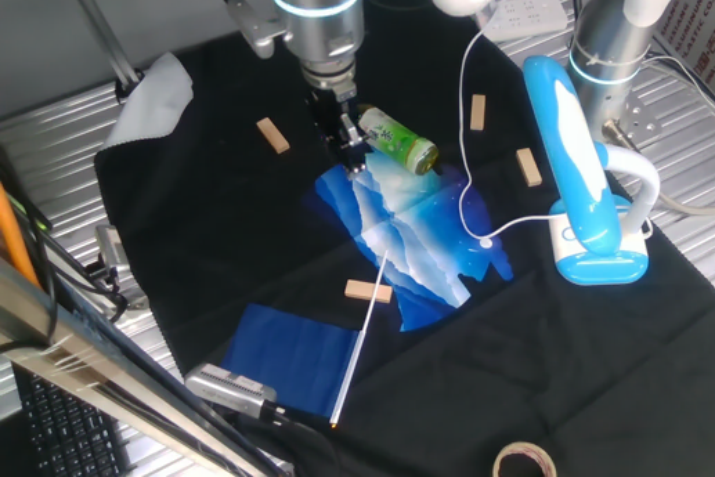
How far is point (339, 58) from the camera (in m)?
0.756
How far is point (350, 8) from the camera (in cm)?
71.3
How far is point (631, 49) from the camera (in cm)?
101.7
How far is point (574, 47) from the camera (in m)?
1.083
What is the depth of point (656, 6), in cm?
94.3
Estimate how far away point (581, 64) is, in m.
1.079
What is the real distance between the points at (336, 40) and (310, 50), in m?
0.033
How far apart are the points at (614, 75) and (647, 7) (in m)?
0.150
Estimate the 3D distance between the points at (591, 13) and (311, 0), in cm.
50.4
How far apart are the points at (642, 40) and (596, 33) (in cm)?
7.3
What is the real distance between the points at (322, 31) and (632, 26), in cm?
50.3
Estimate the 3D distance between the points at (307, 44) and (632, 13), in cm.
49.6
